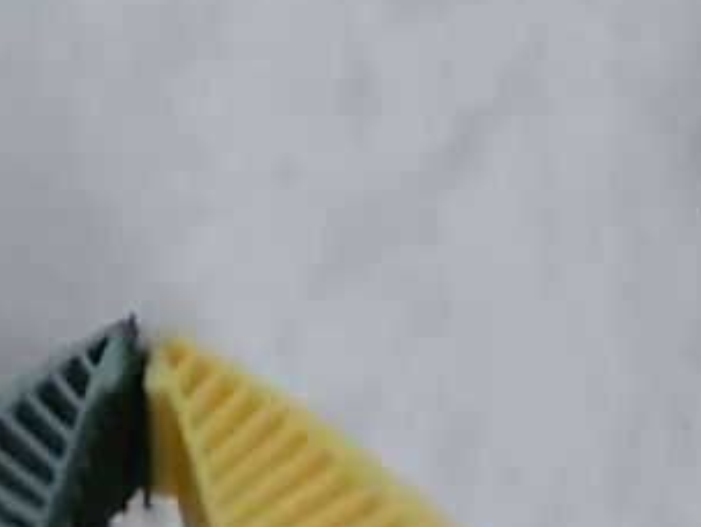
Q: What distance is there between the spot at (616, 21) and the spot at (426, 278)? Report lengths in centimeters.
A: 5.2 cm.
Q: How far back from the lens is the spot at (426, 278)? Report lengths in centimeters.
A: 16.4 cm.
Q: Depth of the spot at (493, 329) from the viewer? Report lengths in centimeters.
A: 16.5 cm.
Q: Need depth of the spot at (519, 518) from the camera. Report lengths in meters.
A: 0.164 m.
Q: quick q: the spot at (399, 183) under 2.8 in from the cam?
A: Nope.
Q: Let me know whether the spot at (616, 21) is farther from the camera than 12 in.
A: Nope.
